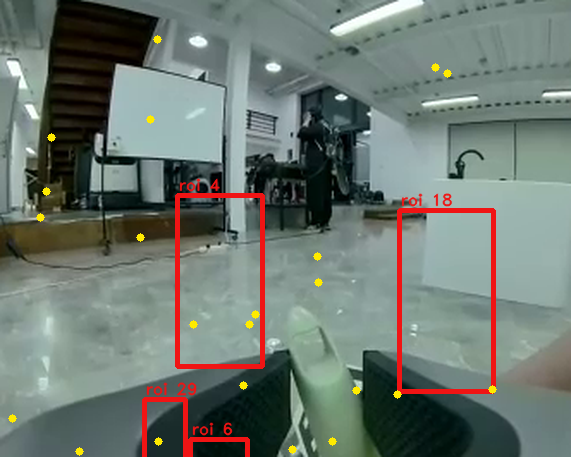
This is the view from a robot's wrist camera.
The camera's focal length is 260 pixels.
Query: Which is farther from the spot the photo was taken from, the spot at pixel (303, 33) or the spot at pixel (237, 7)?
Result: spot at pixel (303, 33)
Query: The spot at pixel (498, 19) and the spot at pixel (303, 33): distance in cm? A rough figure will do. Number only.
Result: 253
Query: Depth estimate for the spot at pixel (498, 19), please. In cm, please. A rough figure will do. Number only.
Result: 183
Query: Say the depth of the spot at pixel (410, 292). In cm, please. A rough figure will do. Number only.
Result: 113
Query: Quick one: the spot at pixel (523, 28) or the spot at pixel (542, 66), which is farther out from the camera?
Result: spot at pixel (542, 66)
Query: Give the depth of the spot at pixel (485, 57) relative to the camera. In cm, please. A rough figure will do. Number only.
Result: 287
